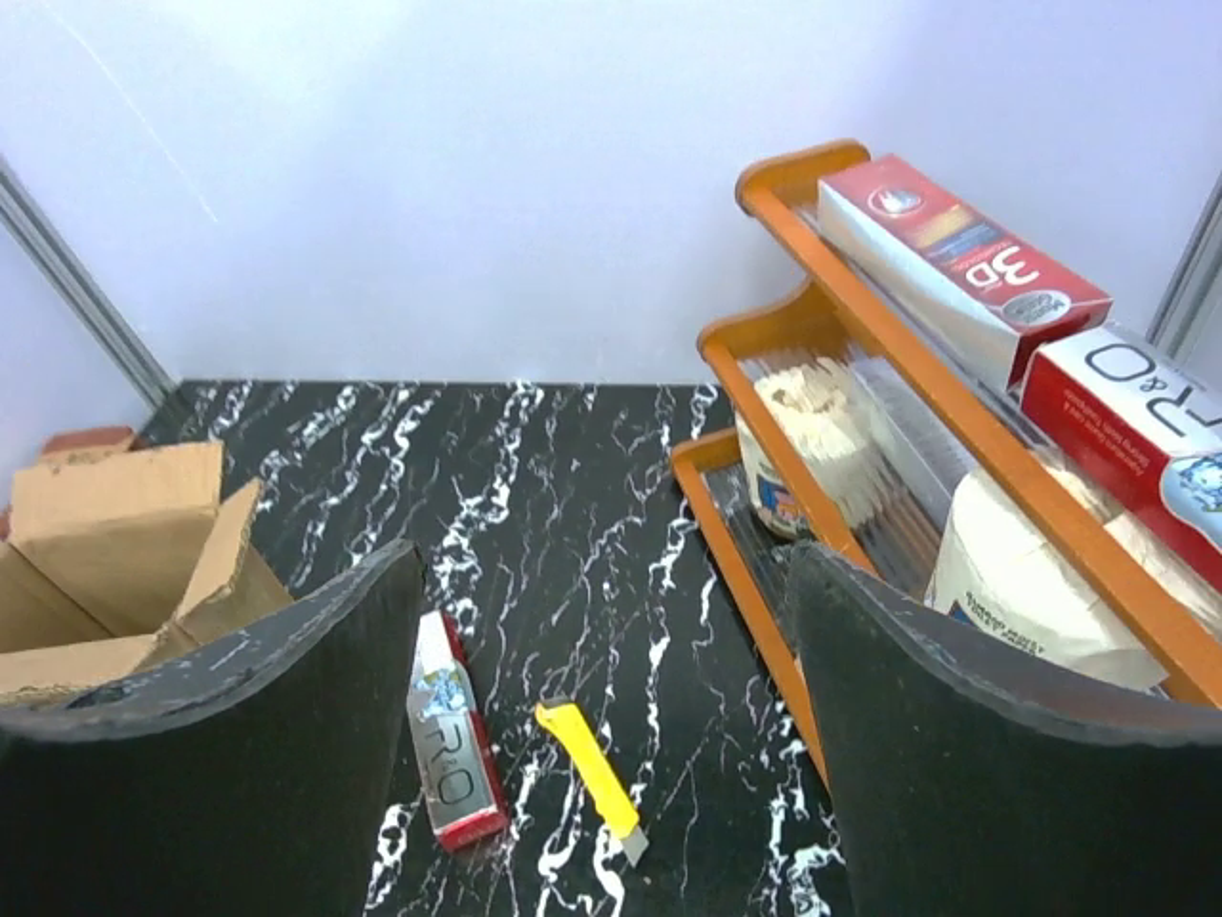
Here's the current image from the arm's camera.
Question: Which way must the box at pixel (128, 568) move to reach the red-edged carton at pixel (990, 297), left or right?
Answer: right

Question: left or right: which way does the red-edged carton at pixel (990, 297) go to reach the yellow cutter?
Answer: left

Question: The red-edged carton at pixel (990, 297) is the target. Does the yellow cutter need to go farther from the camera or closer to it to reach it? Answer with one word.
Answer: closer

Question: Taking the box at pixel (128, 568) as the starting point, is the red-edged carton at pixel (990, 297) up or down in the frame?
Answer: up

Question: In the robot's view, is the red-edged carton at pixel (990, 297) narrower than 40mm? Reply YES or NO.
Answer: NO

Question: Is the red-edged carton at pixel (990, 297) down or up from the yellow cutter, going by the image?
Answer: up

